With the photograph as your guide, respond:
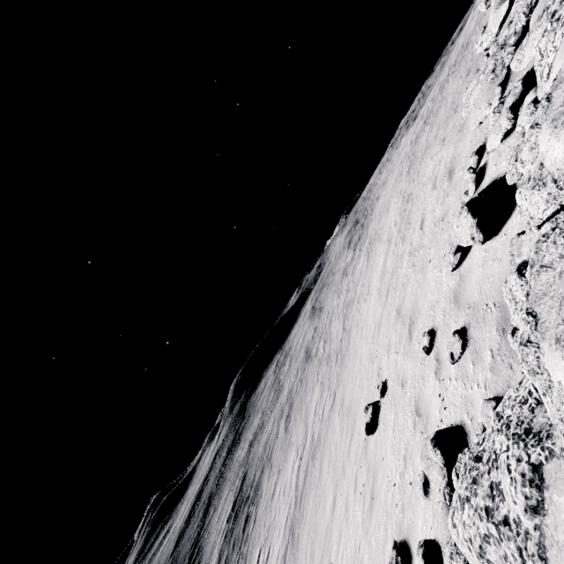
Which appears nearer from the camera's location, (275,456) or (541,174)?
(541,174)

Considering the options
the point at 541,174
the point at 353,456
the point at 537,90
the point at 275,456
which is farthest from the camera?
the point at 275,456

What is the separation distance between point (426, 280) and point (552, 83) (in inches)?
190

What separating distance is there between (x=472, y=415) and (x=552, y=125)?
10.7 feet

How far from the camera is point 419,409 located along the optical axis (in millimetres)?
5438

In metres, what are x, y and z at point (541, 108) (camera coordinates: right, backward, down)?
(2.59, -2.81, -1.73)

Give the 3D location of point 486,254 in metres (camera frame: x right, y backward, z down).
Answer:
(3.12, -4.29, -0.42)

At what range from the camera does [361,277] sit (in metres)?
22.5

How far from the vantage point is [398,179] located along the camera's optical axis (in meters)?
22.8

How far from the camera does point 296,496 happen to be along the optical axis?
19234mm

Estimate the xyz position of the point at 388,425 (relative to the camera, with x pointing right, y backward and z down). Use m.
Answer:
(2.68, -7.12, 3.62)

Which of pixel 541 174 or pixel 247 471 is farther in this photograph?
pixel 247 471

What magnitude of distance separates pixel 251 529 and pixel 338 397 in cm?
2323

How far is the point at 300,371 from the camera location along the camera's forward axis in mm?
37188

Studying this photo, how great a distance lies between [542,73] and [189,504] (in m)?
98.0

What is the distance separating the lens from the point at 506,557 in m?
2.03

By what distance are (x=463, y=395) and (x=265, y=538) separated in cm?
2812

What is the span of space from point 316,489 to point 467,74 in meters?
19.2

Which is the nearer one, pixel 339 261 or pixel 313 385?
pixel 313 385

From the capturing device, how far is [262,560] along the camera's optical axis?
22328mm

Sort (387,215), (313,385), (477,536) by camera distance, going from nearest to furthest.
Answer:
(477,536), (387,215), (313,385)

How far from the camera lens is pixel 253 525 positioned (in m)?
28.5

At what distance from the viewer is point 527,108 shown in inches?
156
